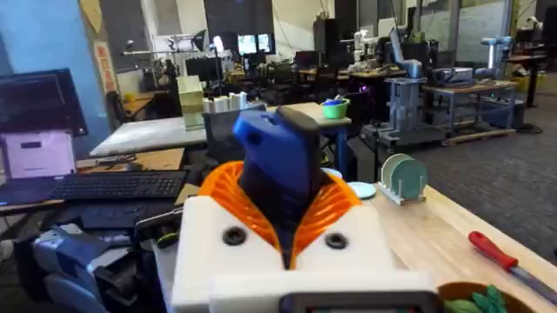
**quick check: point column 61, row 249 or point column 69, row 151 closer to cam?**
point column 61, row 249

**Is point column 519, row 144 nearer to the point the photo was taken from than point column 7, row 130? Write 1 for yes and 0 for no.**
0

**Point column 519, row 144 from point column 69, row 151, distance in m?**
4.68

**Which is farther away in this picture, point column 428, row 118 or point column 123, row 26?**
point column 123, row 26

